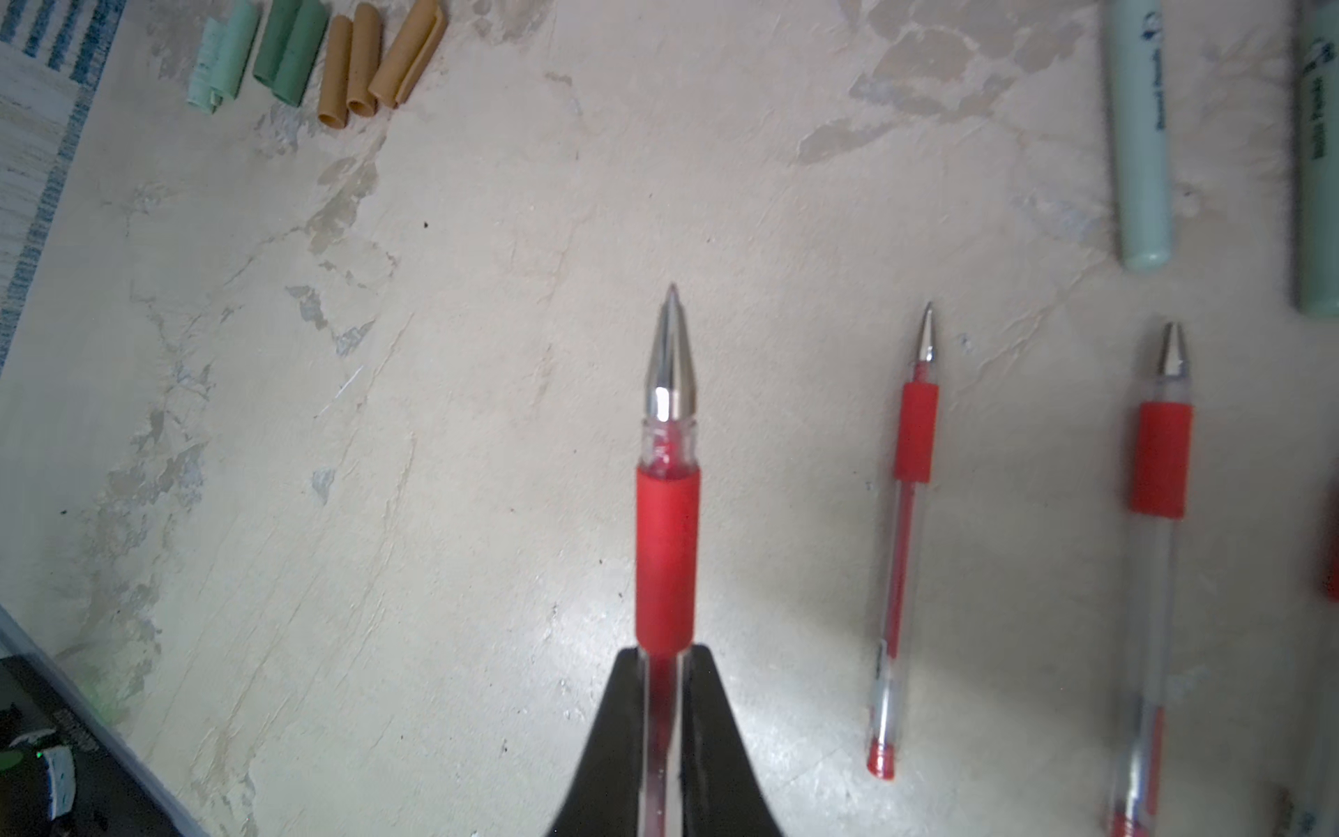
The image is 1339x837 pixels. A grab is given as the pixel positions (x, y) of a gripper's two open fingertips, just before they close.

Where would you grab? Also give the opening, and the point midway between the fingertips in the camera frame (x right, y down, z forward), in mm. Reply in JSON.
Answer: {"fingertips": [[1084, 451], [1230, 469]], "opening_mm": 32, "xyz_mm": [140, 13, 134]}

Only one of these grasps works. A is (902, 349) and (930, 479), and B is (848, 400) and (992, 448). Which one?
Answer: B

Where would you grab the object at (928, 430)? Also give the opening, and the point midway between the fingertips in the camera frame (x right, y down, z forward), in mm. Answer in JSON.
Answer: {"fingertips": [[842, 427], [995, 446]], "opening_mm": 45, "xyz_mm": [82, 7, 154]}

